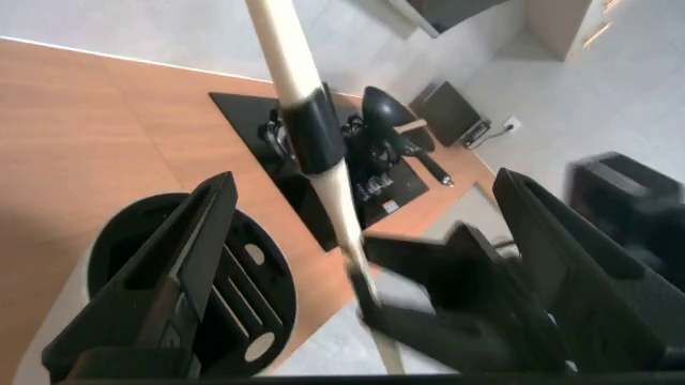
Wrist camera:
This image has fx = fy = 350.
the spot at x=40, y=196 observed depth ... 1.2 ft
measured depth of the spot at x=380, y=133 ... 2.9 ft
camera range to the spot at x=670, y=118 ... 4.8 ft
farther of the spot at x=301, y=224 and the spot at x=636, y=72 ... the spot at x=636, y=72
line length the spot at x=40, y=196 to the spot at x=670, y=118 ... 6.8 ft
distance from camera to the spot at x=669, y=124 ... 4.8 ft
